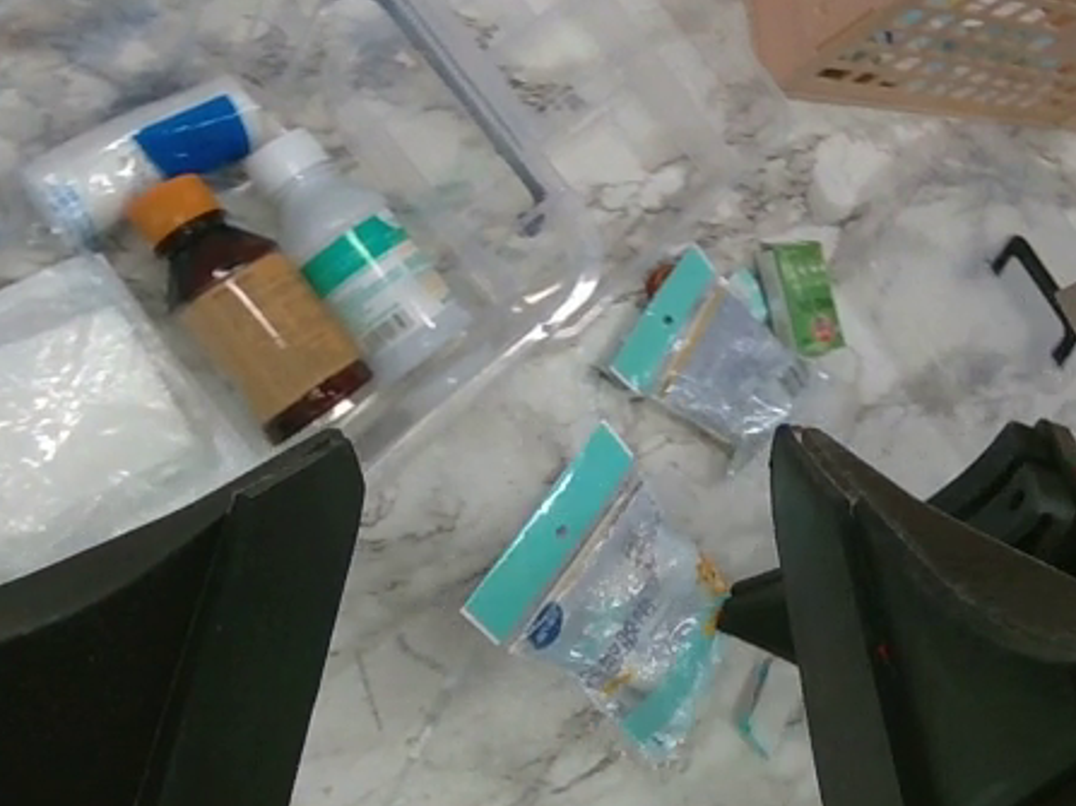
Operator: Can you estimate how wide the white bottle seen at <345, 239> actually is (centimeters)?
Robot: 3.9 cm
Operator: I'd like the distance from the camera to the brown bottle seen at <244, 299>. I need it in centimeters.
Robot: 32.4 cm
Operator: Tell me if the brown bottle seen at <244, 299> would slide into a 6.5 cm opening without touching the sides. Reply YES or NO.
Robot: YES
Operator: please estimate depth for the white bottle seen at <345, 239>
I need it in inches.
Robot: 13.6 in
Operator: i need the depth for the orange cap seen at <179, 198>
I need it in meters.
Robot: 0.329 m
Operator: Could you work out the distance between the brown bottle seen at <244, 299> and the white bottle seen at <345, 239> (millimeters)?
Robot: 43 mm
